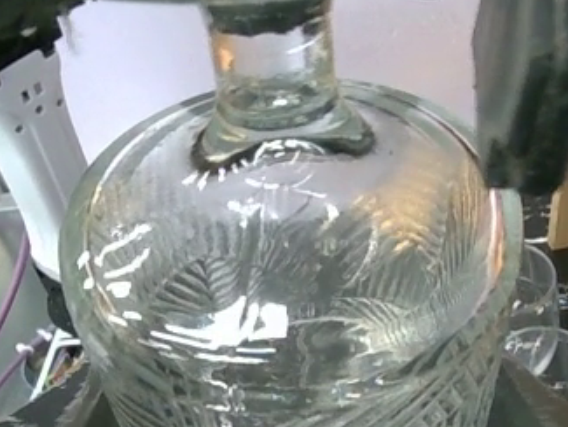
| point (130, 16) z distance from camera | 80cm. |
| point (287, 301) distance from lens | 9cm. |
| camera depth of point (343, 135) | 9cm. |
| point (252, 207) z-depth | 9cm. |
| depth reading for point (495, 287) | 9cm. |
| point (16, 95) z distance from camera | 45cm. |
| depth of point (418, 154) | 10cm. |
